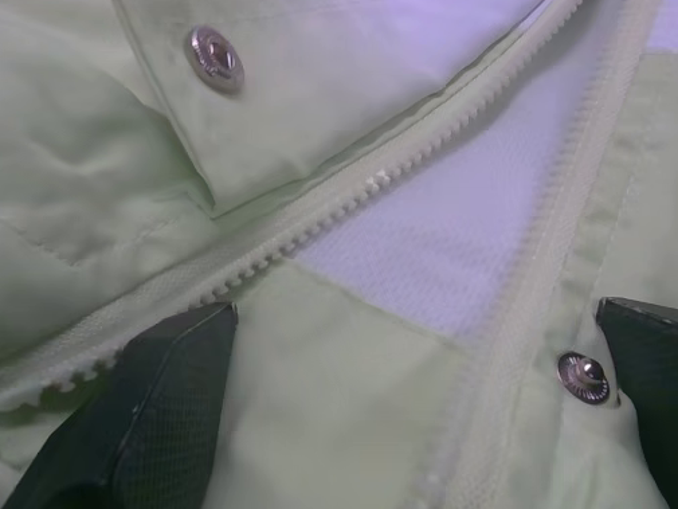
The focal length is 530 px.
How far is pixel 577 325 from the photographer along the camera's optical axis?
0.311 feet

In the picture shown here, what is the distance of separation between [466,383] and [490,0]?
99 millimetres

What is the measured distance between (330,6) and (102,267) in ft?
0.248

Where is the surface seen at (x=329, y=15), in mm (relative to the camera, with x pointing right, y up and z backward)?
(-2, 52, -119)

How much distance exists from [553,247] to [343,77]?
2.21 inches

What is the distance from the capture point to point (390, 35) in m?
0.123

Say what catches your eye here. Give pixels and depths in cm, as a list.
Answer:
- snap button (215, 58): 9.8 cm

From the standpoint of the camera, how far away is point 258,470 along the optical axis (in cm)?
8.4

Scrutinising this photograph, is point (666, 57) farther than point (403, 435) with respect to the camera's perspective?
Yes

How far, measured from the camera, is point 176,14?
0.312 ft

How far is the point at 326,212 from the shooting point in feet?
0.353

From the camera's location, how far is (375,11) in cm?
12.5

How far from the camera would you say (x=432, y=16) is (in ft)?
0.427

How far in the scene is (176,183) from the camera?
3.82 inches

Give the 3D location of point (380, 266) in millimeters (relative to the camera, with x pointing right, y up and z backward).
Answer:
(8, -2, -105)

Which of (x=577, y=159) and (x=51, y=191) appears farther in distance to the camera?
(x=577, y=159)
